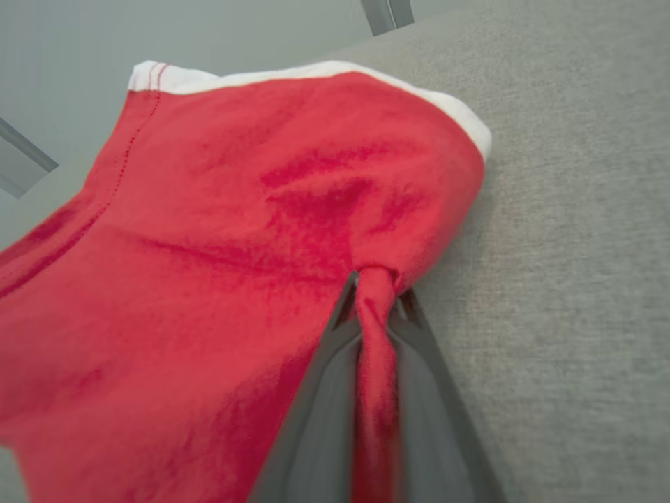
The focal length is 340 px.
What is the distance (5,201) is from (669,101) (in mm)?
1281

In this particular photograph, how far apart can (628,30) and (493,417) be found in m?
0.184

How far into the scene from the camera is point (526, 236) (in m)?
0.107

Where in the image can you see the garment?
(234, 231)

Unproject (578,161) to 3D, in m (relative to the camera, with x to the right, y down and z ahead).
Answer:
(0.087, -0.032, 0.114)

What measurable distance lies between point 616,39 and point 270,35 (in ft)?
1.970

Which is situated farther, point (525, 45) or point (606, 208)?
point (525, 45)

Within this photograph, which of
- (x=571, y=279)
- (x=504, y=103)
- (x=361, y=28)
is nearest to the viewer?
(x=571, y=279)

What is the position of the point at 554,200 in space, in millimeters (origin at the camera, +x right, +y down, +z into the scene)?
(74, -17, 110)

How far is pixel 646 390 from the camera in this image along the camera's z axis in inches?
2.89

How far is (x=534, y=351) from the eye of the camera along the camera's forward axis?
0.290 feet

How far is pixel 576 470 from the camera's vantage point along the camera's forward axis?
0.072 m

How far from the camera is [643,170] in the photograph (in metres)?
0.101

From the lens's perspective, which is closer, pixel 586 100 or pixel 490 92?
pixel 586 100

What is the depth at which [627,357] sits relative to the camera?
7.8cm

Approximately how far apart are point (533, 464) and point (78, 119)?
1106 millimetres

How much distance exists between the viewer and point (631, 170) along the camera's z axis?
103 mm

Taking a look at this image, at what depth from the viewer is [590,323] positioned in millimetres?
86
